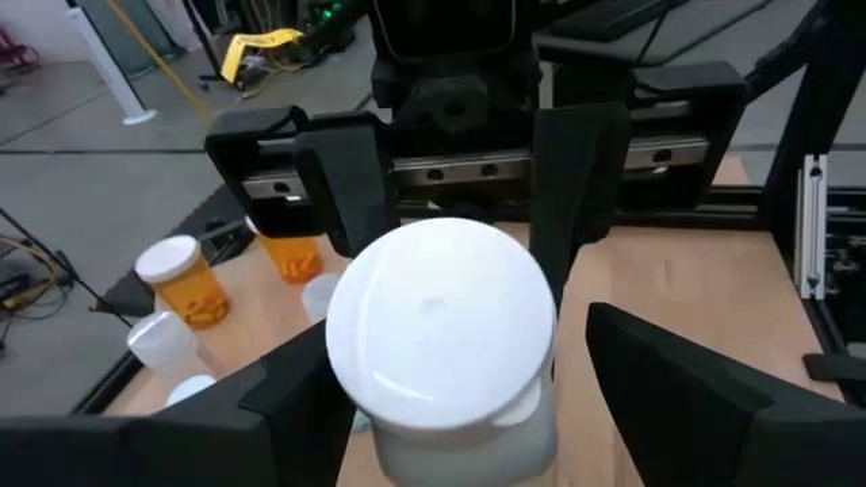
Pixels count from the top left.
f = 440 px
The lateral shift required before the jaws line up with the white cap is 0.9 cm left.
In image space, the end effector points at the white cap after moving up.
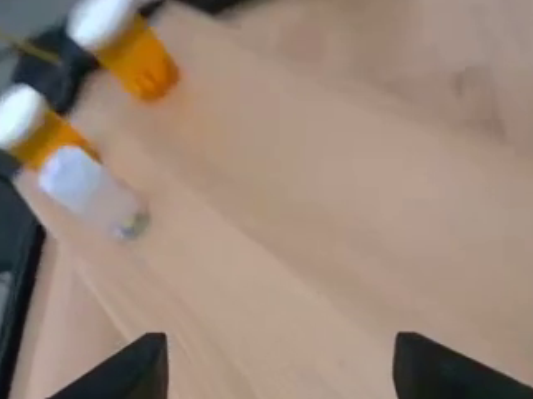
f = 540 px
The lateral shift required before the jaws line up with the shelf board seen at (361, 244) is 5.2 cm right.
